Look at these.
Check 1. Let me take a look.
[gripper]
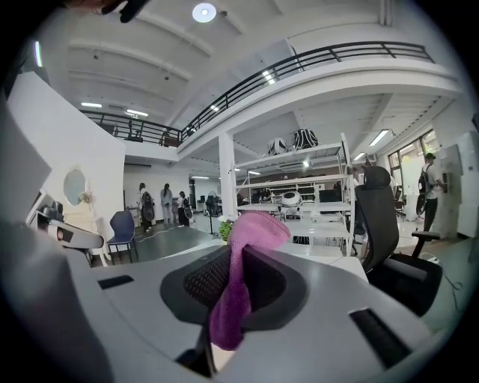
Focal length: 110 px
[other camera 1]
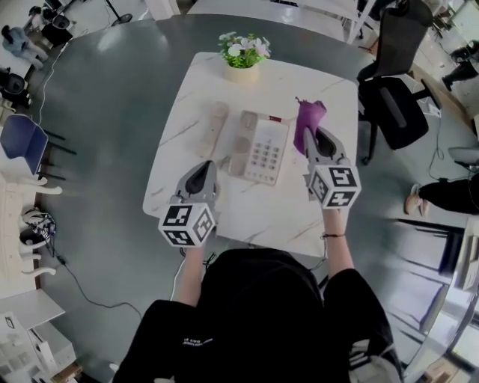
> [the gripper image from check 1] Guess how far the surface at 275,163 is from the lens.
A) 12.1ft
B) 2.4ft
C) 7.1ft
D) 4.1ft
C
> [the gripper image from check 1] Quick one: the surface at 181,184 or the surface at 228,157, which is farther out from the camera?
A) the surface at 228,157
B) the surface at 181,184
B
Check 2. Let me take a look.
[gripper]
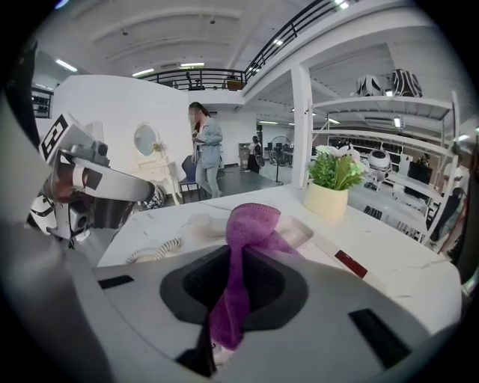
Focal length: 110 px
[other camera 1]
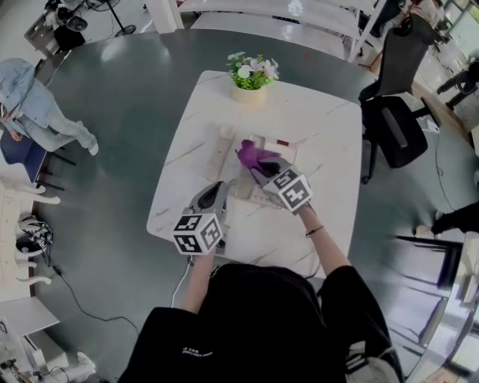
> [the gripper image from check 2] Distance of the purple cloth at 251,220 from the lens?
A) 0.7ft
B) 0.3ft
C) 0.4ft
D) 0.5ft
C
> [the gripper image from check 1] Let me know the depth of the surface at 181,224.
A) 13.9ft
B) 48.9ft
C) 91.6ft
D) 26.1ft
A
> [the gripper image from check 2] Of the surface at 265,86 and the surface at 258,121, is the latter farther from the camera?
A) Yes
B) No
A
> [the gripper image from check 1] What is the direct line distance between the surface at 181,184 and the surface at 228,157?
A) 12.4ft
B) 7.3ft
A
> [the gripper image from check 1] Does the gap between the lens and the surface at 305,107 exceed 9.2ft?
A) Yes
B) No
B
